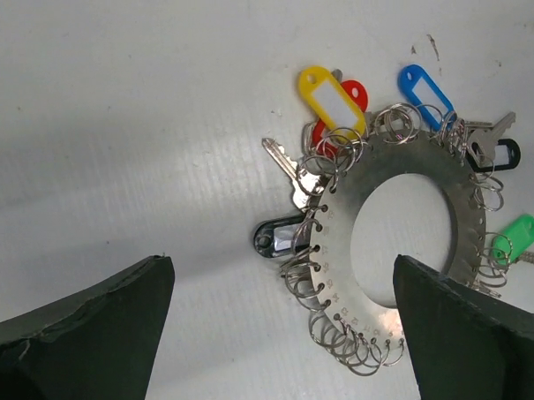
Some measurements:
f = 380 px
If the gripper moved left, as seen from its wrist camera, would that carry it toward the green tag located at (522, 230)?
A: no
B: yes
A: no
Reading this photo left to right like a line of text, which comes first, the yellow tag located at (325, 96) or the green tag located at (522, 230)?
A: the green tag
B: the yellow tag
B: the yellow tag
